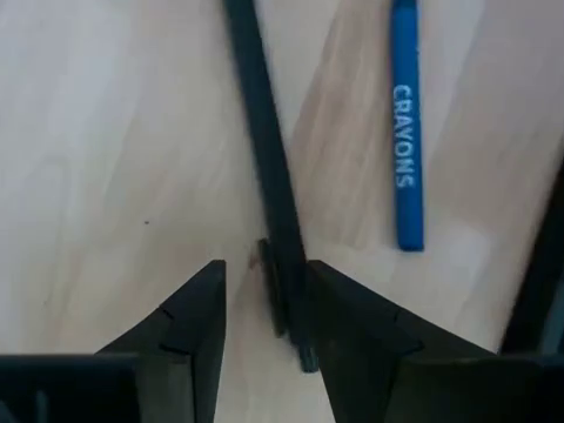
After a quarter turn to the left, which edge would the blue crayon be closer to, the bottom or top? Top.
A crop window starts centred on the image; to bring it closer to the blue crayon, should it slide left or right? Right.
